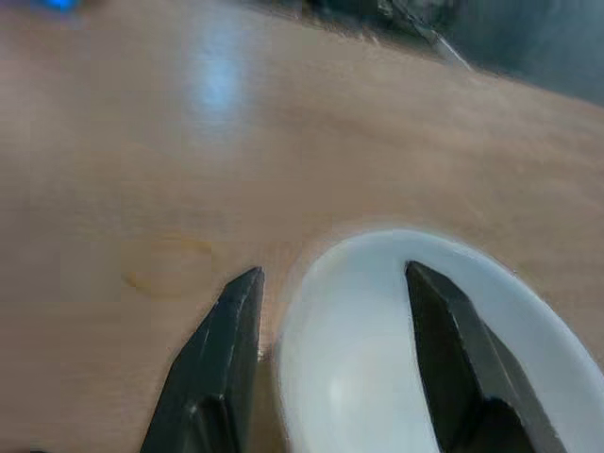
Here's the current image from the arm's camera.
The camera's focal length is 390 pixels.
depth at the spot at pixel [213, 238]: 189 mm
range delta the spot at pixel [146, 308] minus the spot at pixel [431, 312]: 66 mm
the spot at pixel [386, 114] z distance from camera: 353 mm
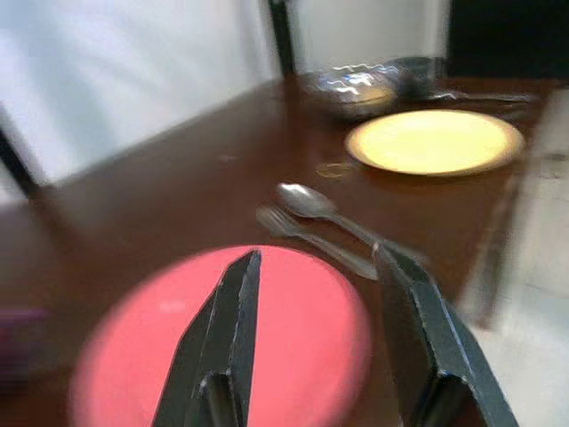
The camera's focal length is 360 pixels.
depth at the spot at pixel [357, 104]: 645 mm
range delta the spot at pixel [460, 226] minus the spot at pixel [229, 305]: 302 mm
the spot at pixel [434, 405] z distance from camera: 68 mm
